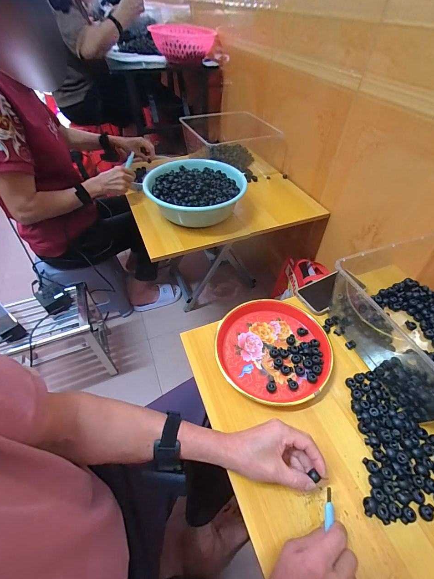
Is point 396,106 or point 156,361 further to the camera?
point 156,361

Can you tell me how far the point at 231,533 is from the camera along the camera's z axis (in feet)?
2.149

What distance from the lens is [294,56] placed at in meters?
0.705

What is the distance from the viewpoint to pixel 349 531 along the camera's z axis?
1.112ft

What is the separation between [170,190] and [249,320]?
0.422 metres

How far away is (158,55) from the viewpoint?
94.8 cm

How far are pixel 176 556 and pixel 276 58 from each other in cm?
127.5

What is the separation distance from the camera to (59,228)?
0.756 m

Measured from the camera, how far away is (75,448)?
334 millimetres

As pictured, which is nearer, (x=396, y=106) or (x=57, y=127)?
(x=396, y=106)

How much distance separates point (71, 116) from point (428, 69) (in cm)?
124.0

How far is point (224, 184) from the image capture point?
2.532ft

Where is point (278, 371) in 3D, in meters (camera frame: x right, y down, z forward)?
(0.116, 0.153, 0.485)

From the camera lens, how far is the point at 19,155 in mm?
567

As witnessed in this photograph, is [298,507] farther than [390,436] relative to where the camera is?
No

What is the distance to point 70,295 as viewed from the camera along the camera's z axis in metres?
0.795

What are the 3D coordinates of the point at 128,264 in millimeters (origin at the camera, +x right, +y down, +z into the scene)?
(-414, -115, 1252)

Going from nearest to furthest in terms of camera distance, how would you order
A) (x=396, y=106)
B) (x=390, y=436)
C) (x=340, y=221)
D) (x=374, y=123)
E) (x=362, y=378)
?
(x=390, y=436) → (x=362, y=378) → (x=396, y=106) → (x=374, y=123) → (x=340, y=221)

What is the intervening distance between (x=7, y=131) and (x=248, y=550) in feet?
3.627

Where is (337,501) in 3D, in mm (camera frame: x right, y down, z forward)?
(171, 300, 361)

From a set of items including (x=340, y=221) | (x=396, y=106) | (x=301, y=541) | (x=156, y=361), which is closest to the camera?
(x=301, y=541)

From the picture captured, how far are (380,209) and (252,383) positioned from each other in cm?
56.3

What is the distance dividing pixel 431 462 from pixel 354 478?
0.388 ft
